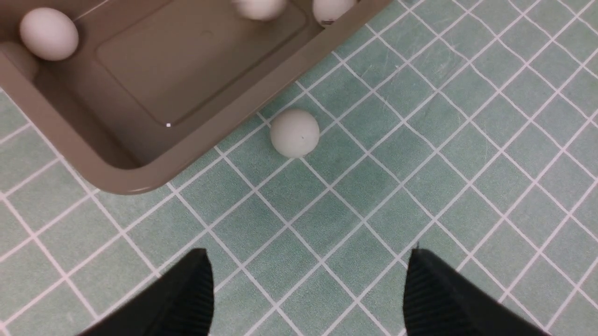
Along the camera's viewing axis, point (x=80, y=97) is 34.2 cm out.
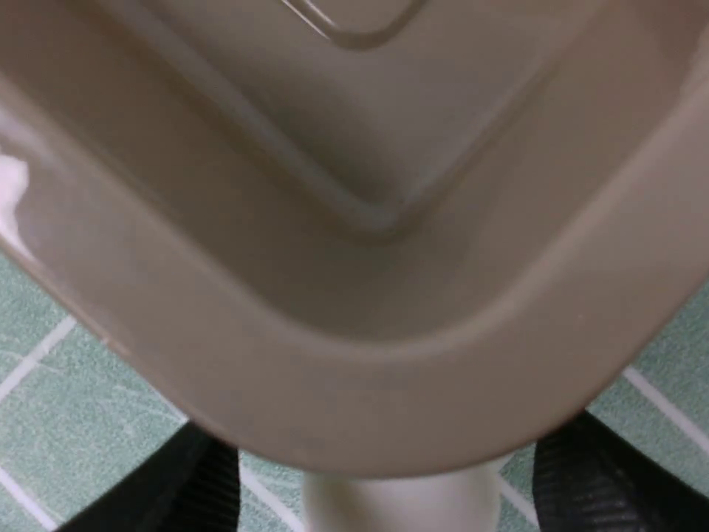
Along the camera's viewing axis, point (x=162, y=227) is 6.8 cm out.
